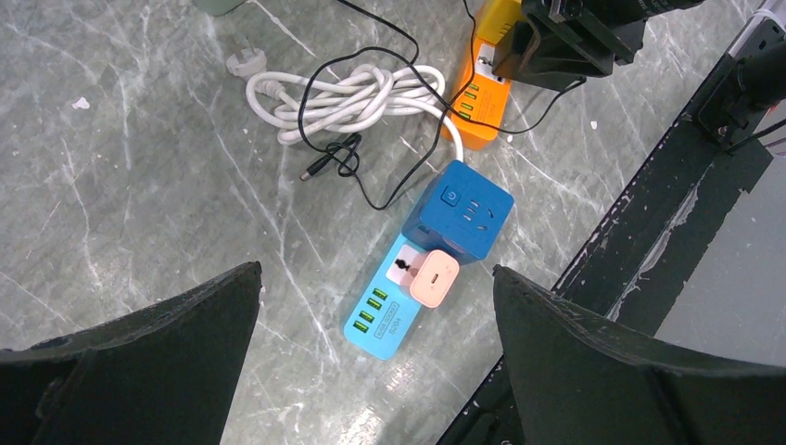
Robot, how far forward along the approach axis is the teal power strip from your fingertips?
About 2.8 inches along the axis.

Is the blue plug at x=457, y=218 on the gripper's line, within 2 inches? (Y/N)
N

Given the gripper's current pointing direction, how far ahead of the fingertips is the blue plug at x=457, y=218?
I'd say 4.4 inches.

